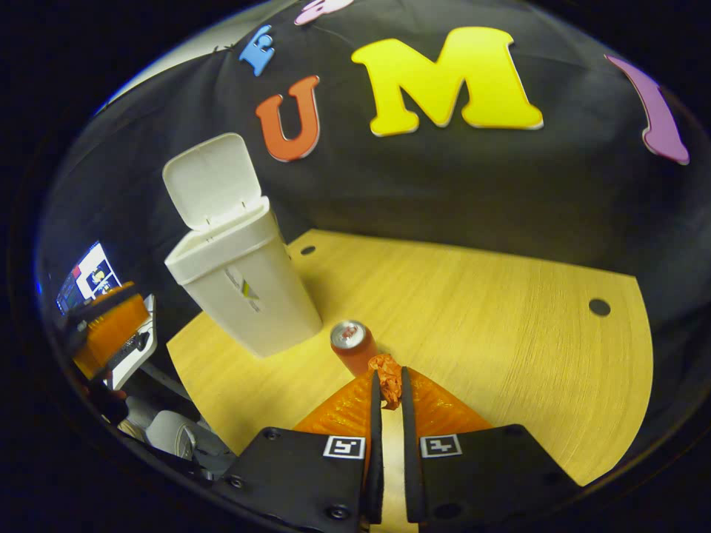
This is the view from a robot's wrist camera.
(1) Depth estimate for the crumpled paper located at (387,372), please. (in m) Leave out the unit.
Solution: 0.136
(2) At what distance from the camera does the garbage bin located at (241,289) appear (m)? Leave out the unit.
Solution: 0.345
(3) depth from camera for the table located at (508,333)
(in m) Leave out the unit.
Solution: 0.340
(4) Guess how far the surface at (375,103) is from the lens. (in m) Leave out the unit.
Solution: 0.400
